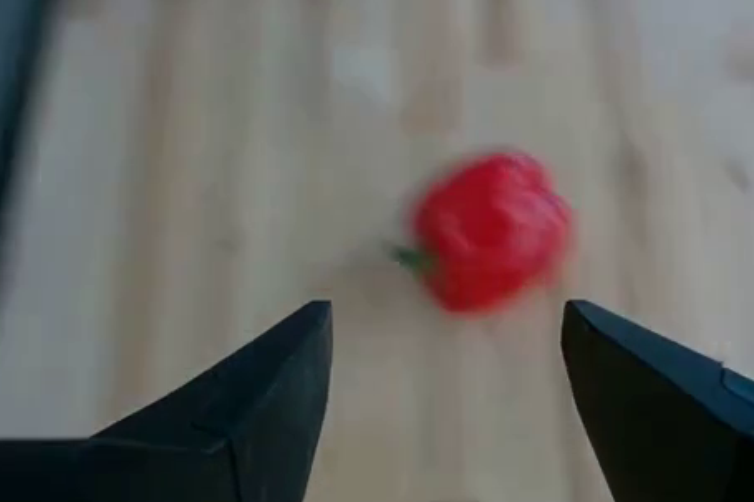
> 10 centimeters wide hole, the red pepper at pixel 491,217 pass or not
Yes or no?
yes
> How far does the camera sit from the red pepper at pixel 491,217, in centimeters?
25.3
